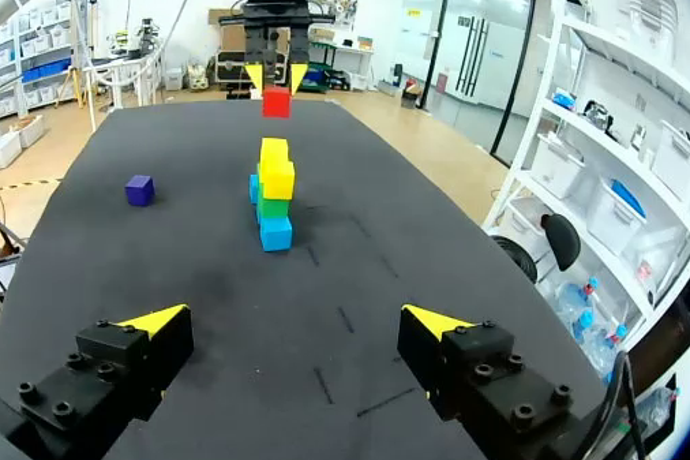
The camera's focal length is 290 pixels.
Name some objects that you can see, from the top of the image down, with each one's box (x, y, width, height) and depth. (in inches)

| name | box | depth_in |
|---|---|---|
| yellow cube | [259, 138, 30, 30] | 13.0 |
| yellow cube | [259, 161, 36, 40] | 11.5 |
| purple cube | [125, 175, 29, 31] | 13.3 |
| green cube | [256, 182, 34, 38] | 12.3 |
| white plastic bin | [498, 197, 52, 64] | 49.6 |
| blue cube | [259, 217, 34, 36] | 12.2 |

